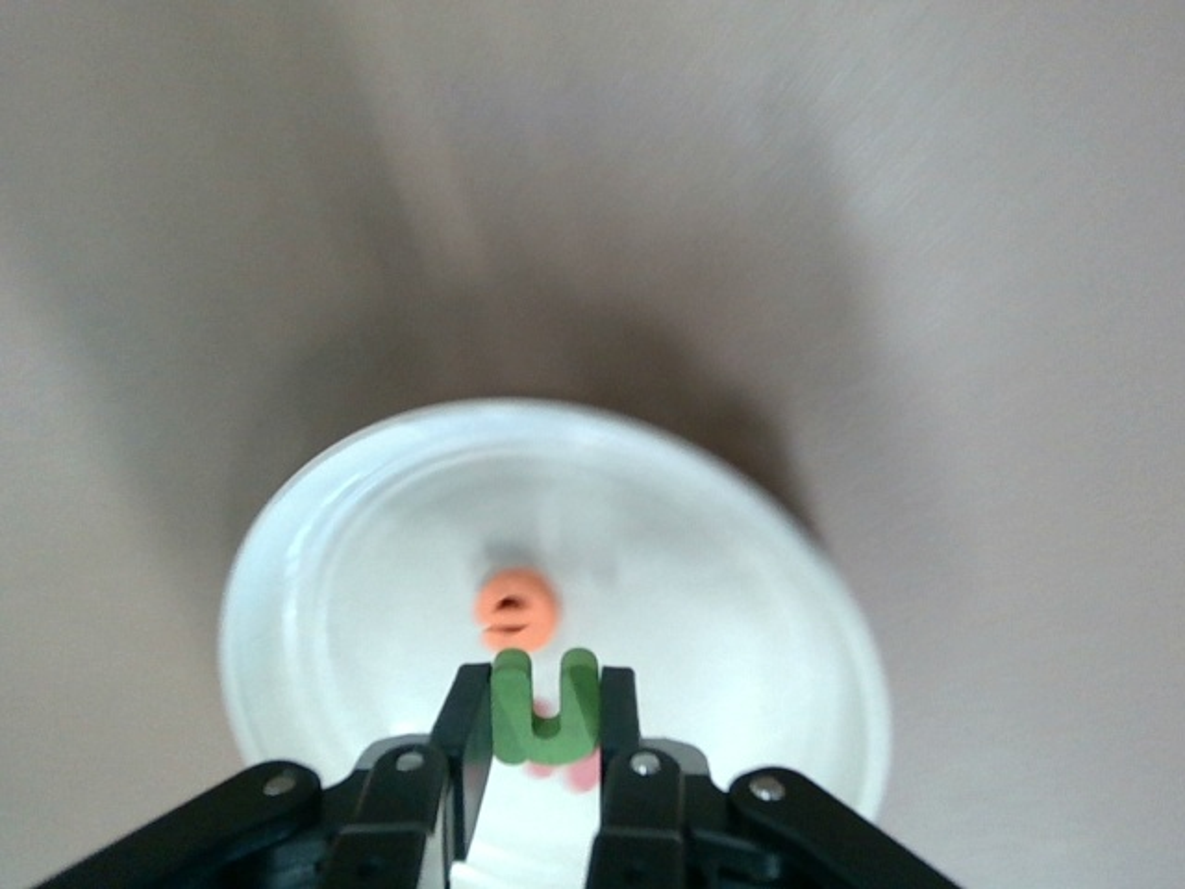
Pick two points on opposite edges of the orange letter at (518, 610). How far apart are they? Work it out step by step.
Actual size ≈ 2.6 cm
Opposite edges: (474, 610), (560, 610)
Size in the image = 560 - 474 = 86 px
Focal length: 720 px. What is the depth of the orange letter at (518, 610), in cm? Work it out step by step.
Distance from the camera = focal length · actual size / size in the image = 720 · 2.6 / 86 = 21.8 cm
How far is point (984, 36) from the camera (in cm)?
16.3
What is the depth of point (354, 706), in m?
0.242
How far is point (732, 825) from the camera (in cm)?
10.8
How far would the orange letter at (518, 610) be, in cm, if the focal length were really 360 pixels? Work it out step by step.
Distance from the camera = focal length · actual size / size in the image = 360 · 2.6 / 86 = 10.9 cm
